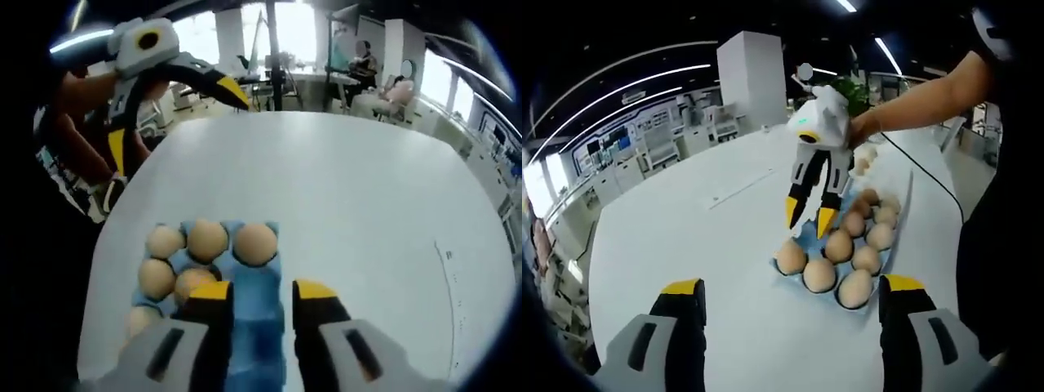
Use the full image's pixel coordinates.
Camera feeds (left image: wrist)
1. What's the difference between how far the point at x=392, y=231 is and how far the point at x=189, y=282 is from the camera, in mm? Leave out the unit.
69
2. What's the difference between how far the point at x=286, y=202 is and how far the point at x=210, y=258 is from the camera, in mm? Leave out the unit.
86
3. What's the difference between how far the white table seen at x=359, y=188 is and how far the point at x=219, y=83 is from the camera, in mm? Leave out the unit.
89
4. Camera distance of the point at x=339, y=283, in mm? Leave out the unit.
148
5. Please compute the straight-line distance between the point at x=286, y=202 and the point at x=392, y=231. [mm] Leave out the unit.
153
6. From where this photo was taken, how far away is the point at x=340, y=262, in mm? Leave out the unit.
164
7. What is the distance between the point at x=339, y=283 and the white table seen at x=359, y=188, measured point to point, in mm? Leave out the unit.
154
